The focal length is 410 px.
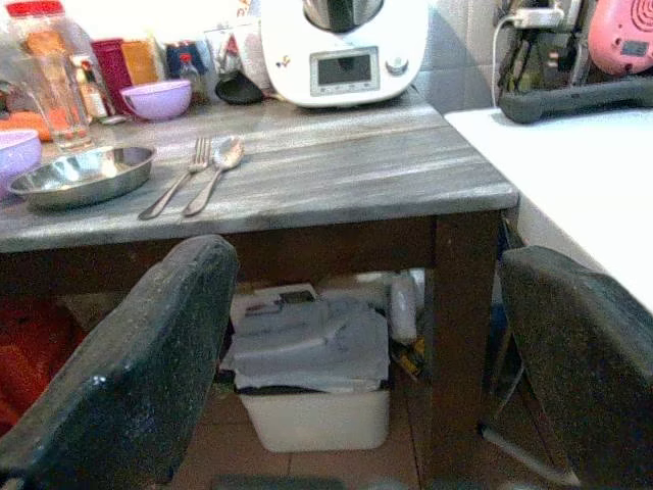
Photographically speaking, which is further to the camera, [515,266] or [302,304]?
[302,304]

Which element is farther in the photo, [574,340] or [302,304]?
[302,304]

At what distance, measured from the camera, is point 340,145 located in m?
0.54

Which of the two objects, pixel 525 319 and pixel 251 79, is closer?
pixel 525 319

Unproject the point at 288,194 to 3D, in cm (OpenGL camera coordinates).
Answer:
(-3.8, 4.5, -40.9)

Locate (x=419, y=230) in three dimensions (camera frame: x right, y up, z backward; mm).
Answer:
(89, 9, -393)

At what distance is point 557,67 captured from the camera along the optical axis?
0.66 metres

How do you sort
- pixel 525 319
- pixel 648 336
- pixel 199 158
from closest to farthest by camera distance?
pixel 648 336 → pixel 525 319 → pixel 199 158

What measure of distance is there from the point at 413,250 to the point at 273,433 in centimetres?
70.5

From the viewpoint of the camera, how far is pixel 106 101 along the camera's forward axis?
0.92 meters

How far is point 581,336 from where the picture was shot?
0.07m

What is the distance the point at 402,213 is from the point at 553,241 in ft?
0.41

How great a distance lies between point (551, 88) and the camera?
2.221 ft

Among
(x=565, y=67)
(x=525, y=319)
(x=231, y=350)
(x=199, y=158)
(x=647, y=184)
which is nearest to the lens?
(x=525, y=319)

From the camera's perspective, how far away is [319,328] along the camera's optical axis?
902mm

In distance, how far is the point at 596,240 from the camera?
276 mm

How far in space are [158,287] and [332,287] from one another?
93.0 cm

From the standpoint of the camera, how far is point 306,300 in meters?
0.97

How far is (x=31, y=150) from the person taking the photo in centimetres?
49.0

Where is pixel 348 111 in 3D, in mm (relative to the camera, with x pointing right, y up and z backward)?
(37, 222, -713)

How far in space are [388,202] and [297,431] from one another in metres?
0.72

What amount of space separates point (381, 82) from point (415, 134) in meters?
0.19

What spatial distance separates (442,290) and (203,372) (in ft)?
1.29
